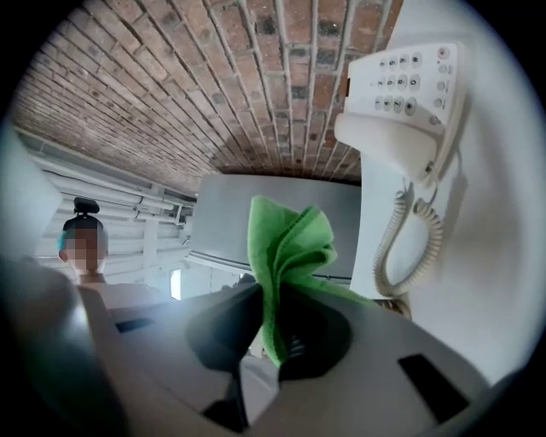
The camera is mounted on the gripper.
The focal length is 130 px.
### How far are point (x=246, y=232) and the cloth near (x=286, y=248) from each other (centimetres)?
58.3 cm.

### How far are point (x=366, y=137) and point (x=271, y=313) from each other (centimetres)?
22.4 cm.

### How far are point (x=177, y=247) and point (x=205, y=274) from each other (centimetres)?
89.0 cm.

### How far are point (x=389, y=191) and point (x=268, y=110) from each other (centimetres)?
39.1 cm.

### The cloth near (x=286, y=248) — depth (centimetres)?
9.8 cm.

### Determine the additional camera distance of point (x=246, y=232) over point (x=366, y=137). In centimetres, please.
53.0 cm.

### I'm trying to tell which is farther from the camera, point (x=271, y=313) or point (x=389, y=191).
Point (x=389, y=191).

